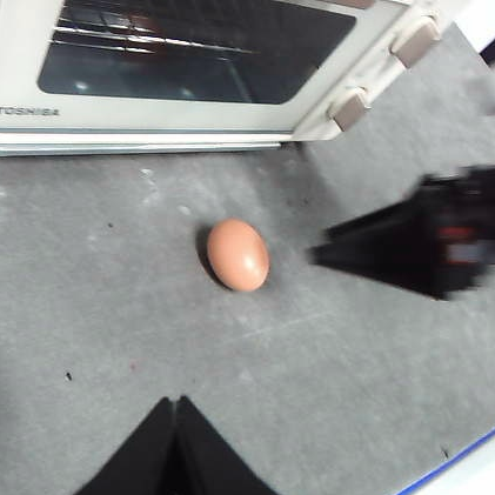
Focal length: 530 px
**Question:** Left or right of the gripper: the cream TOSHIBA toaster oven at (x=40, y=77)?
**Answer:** Left.

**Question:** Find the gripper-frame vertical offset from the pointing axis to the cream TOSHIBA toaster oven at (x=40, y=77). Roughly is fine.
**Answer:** Up 7 cm.

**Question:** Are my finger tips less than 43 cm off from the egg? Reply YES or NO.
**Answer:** YES.

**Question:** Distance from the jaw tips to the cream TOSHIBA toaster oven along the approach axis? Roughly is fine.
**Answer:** 23 cm.

